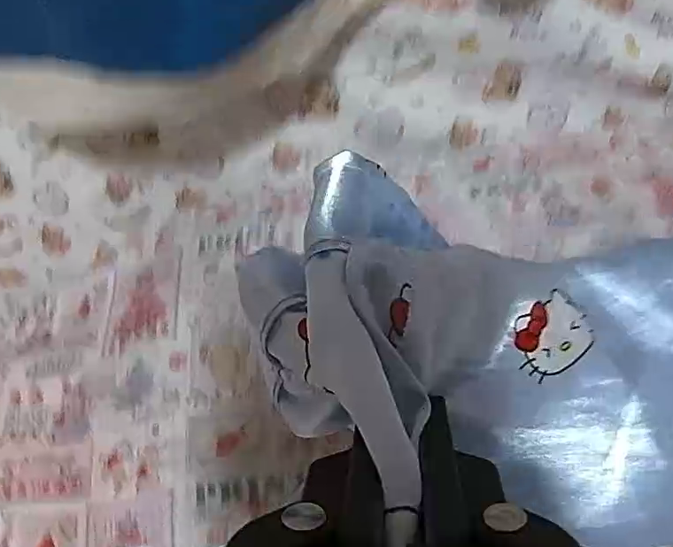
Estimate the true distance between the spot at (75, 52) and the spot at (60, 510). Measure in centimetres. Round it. It comes to 22 cm.
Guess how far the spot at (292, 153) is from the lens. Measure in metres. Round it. Roughly 0.38 m.
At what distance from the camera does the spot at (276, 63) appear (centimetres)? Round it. Close to 27 cm.
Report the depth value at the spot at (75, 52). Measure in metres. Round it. Close to 0.22 m.
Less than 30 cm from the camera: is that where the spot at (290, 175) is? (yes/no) no
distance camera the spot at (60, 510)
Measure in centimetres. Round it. Estimated at 23 cm.
